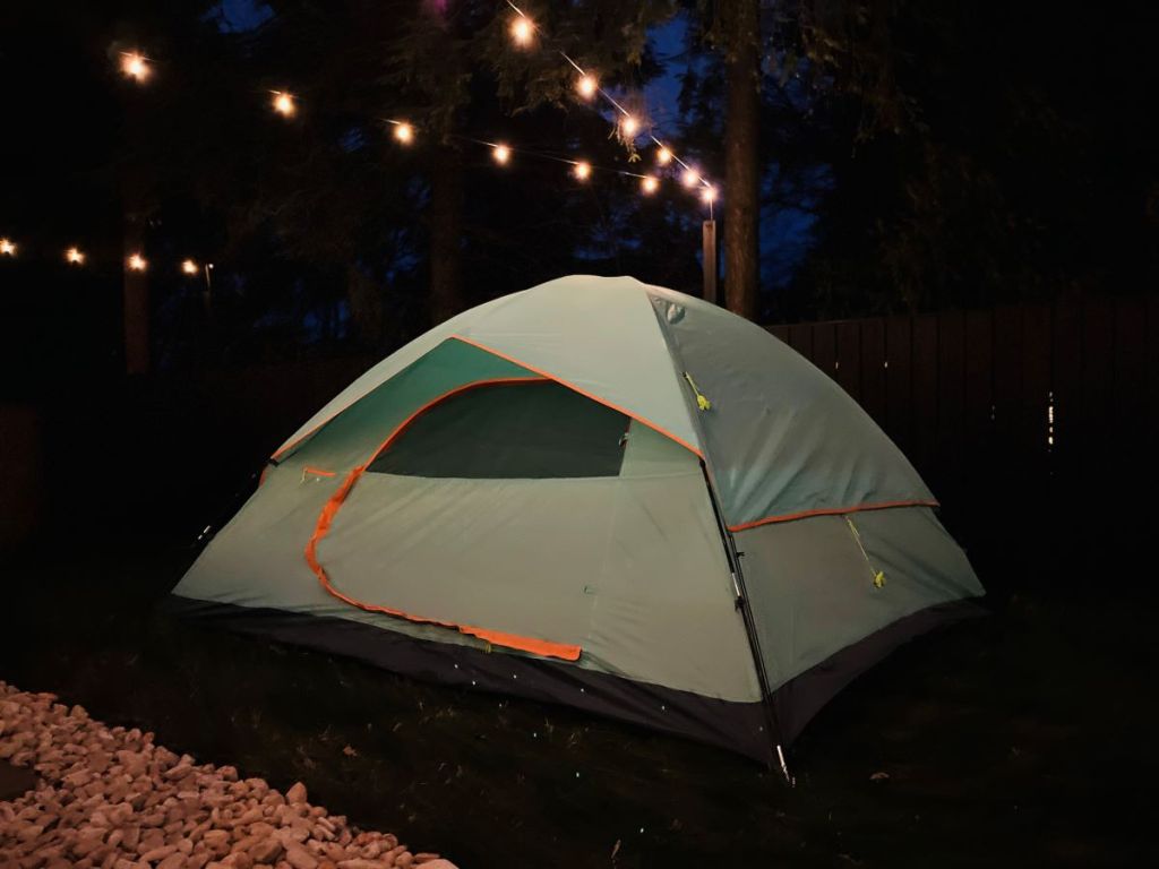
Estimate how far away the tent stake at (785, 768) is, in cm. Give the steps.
Edges: (777, 745), (792, 786)
Actual size ≈ 13.5 cm
Apparent size = √((792 - 777)² + (786 - 745)²) = 44 px
Focal length ≈ 860 px
Distance = focal length × actual size / apparent size = 860 × 13.5 / 44 = 263.9 cm
